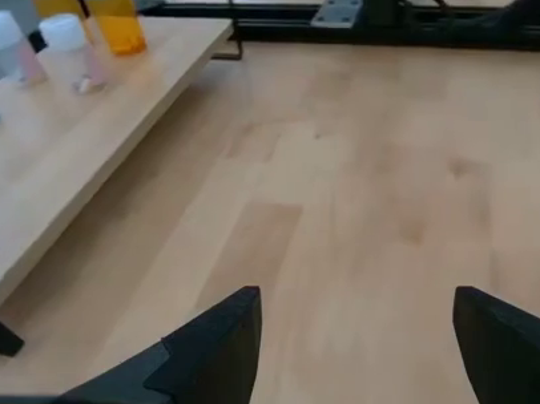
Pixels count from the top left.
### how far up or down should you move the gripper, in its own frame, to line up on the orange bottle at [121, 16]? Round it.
11 centimetres up.

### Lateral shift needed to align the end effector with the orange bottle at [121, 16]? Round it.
20 centimetres to the left.

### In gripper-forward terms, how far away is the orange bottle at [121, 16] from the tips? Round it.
37 centimetres.

